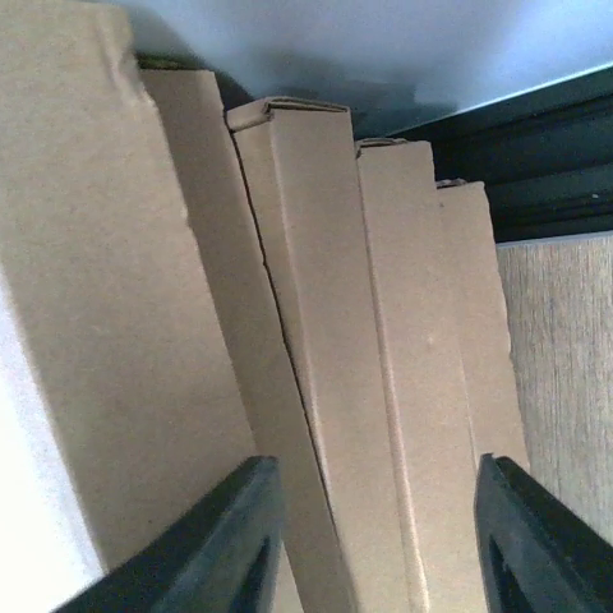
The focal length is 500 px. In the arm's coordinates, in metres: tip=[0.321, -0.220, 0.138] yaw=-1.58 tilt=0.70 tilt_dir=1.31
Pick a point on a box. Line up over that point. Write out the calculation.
Box: at (294, 143)
Spot straight below the gripper: (585, 328)
Error right in the image: about -0.052 m
Error up in the image: about 0.065 m
Image right, in the arm's axes = (cos(yaw), sin(yaw)) = (cos(-1.58), sin(-1.58)) = (-0.009, -1.000)
Image up, in the arm's axes = (-sin(yaw), cos(yaw)) = (1.000, -0.009)
Move = error right * image right + error up * image up = -0.052 * (-0.009, -1.000) + 0.065 * (1.000, -0.009) = (0.065, 0.051) m
Target = tip + move = (0.321, -0.220) + (0.065, 0.051) = (0.386, -0.169) m
Length of the move = sqrt(0.065^2 + 0.051^2) = 0.083 m
Lined up to begin with (within 0.02 m)? 0.083 >= 0.02, so no
